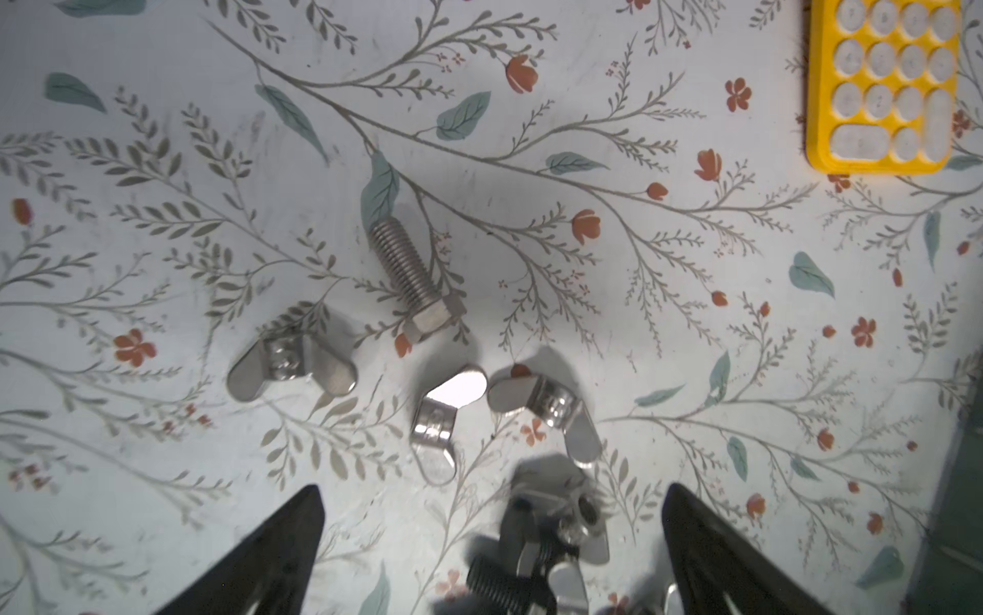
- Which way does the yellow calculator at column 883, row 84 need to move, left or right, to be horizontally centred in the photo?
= left
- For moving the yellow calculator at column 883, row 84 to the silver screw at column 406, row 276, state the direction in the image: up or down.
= down
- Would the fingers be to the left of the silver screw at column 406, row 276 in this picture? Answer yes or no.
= No.
